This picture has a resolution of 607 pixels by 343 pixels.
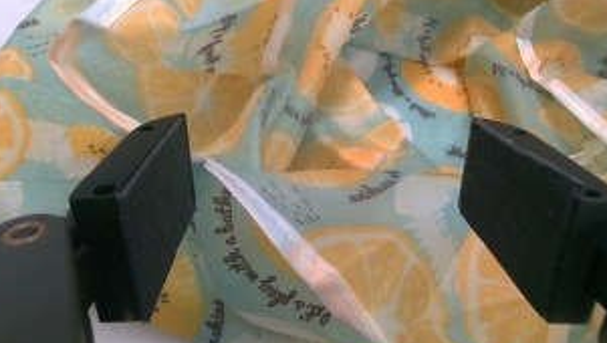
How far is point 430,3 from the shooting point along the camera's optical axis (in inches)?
9.37

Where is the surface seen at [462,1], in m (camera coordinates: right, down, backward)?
(0.090, -0.096, -0.244)

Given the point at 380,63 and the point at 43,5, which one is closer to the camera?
the point at 43,5

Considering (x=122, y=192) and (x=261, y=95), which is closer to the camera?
(x=122, y=192)

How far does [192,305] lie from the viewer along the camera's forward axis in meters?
0.14

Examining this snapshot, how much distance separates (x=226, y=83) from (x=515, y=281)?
11.3cm

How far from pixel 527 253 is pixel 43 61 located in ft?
0.56

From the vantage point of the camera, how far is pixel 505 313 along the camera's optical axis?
0.12 m

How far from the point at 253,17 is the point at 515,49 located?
0.14 metres

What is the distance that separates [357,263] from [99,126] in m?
0.10

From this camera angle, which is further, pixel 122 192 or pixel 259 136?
pixel 259 136

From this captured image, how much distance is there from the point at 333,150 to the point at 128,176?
0.336ft

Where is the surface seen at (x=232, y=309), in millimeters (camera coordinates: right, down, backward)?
(-22, 42, -136)

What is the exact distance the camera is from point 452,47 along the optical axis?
23.6 centimetres

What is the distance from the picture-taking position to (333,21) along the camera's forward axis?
16.1 cm

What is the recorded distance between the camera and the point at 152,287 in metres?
0.08

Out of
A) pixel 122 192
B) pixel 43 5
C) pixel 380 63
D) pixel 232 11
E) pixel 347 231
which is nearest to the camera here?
pixel 122 192

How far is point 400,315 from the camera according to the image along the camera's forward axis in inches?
4.35

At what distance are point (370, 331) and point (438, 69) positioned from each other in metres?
0.17

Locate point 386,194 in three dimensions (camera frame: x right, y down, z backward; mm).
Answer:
(25, 7, -132)

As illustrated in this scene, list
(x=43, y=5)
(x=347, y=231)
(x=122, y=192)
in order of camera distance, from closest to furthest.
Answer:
(x=122, y=192)
(x=347, y=231)
(x=43, y=5)

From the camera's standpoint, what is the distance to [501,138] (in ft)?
0.31

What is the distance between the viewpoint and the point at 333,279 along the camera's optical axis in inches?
4.14
